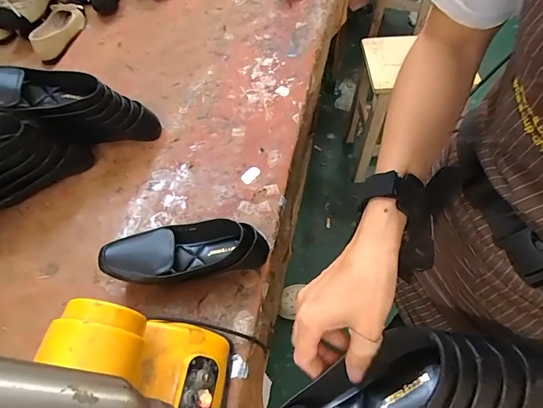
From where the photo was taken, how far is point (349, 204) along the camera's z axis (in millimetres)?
1448

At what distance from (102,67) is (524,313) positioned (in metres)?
0.930

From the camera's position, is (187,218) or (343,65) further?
(343,65)

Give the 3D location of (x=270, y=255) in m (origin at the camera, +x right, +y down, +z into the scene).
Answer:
(-0.002, 0.087, 0.637)

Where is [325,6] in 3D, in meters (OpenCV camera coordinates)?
(0.144, -0.522, 0.996)

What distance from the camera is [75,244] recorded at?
0.663m

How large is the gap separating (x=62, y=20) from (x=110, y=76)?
0.288 meters

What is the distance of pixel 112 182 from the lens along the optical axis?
2.369 ft

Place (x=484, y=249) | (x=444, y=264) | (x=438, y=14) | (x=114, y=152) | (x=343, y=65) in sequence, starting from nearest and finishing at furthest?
(x=438, y=14) → (x=484, y=249) → (x=444, y=264) → (x=114, y=152) → (x=343, y=65)

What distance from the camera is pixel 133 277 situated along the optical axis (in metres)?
0.564

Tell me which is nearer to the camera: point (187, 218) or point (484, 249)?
point (484, 249)

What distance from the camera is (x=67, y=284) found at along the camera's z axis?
63.1cm

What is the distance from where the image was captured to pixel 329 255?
134.6 centimetres

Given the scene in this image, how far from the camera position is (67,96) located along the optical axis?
0.667m

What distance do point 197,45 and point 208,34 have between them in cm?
4.4

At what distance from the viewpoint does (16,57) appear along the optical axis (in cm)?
97.8

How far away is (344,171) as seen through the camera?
1532mm

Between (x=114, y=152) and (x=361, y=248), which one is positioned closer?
(x=361, y=248)

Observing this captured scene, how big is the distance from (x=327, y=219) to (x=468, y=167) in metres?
1.031

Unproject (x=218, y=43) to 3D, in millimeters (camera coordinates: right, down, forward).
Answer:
(-131, -397, 929)

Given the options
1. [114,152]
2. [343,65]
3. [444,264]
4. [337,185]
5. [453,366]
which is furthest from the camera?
[343,65]

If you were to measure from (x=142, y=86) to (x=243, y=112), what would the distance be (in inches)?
9.79

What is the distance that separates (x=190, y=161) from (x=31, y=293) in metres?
0.355
